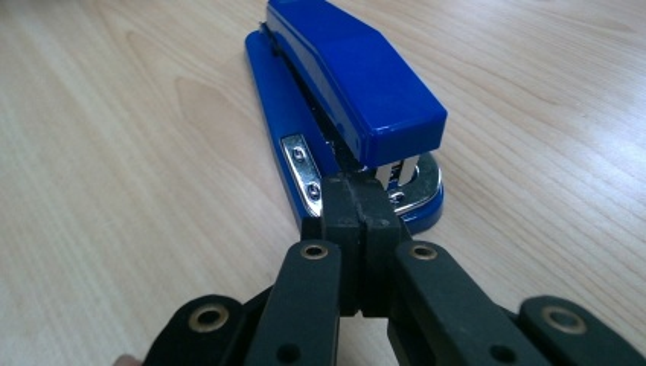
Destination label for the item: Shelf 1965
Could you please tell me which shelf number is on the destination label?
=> Shelf 1965
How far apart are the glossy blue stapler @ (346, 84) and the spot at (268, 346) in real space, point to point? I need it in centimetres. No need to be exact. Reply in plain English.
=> It's about 7 centimeters.
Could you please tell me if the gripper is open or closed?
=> The gripper is closed, with its two tips together.
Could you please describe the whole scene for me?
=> A blue stapler with shiny metal parts rests on a light wood-grain surface. A black jointed gripper reaches in from the bottom of the view, with its tips at the near end of the stapler.
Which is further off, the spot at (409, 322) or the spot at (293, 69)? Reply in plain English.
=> The spot at (293, 69).
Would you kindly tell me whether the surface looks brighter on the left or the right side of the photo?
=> Brighter on the right
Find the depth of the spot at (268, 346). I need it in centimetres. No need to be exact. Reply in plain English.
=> Approximately 5 centimeters.
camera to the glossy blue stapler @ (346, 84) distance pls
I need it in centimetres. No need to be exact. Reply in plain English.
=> Approximately 9 centimeters.
